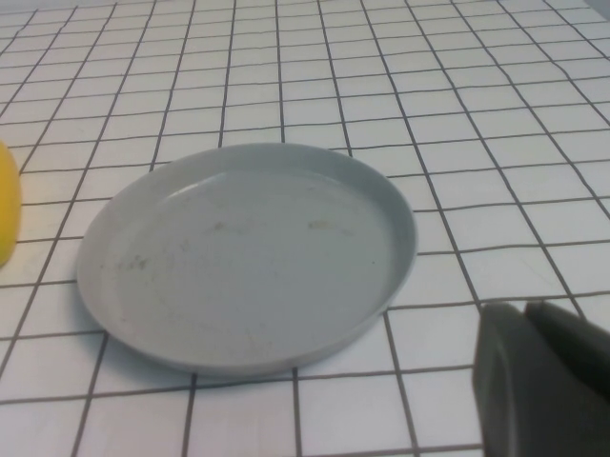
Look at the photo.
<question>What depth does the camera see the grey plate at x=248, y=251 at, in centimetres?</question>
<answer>33.9</answer>
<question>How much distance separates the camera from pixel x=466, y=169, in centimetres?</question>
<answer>39.5</answer>
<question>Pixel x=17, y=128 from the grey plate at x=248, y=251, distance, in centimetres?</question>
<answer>26.0</answer>
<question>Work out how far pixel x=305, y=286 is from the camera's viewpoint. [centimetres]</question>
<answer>31.5</answer>
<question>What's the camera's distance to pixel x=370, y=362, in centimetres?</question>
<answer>27.4</answer>
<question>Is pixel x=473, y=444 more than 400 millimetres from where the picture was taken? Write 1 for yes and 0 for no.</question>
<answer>0</answer>
